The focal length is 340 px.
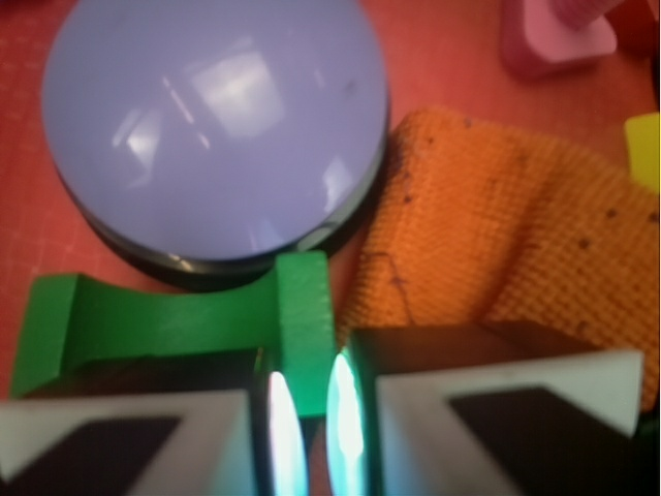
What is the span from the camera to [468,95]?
4.45 inches

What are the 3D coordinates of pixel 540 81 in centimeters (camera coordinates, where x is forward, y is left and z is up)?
(11.7, -8.3, 6.3)

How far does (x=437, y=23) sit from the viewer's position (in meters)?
0.113

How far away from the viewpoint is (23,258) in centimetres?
9.4

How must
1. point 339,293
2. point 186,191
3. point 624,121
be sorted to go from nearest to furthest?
point 186,191 < point 339,293 < point 624,121

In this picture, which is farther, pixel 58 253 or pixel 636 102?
pixel 636 102

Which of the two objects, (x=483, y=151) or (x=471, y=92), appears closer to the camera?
(x=483, y=151)

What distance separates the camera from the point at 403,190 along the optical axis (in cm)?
7.8

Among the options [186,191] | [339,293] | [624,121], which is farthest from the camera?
[624,121]

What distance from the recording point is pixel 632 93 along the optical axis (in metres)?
0.125

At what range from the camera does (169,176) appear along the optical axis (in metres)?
0.066

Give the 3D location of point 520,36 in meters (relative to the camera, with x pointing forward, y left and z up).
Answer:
(0.107, -0.069, 0.073)

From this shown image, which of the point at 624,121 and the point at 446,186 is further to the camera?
the point at 624,121

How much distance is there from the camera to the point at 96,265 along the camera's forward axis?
3.76 inches

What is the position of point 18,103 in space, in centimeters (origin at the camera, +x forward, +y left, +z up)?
(9.6, 9.2, 4.6)

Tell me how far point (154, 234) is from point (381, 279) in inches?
1.93

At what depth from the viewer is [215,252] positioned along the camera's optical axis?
0.068 m

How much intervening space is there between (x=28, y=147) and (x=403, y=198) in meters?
0.110

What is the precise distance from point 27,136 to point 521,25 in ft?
0.533

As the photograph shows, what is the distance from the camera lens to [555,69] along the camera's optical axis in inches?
4.31

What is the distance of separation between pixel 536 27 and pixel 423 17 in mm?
37

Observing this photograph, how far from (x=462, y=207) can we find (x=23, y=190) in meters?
0.122

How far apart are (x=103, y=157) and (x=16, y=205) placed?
0.055 metres
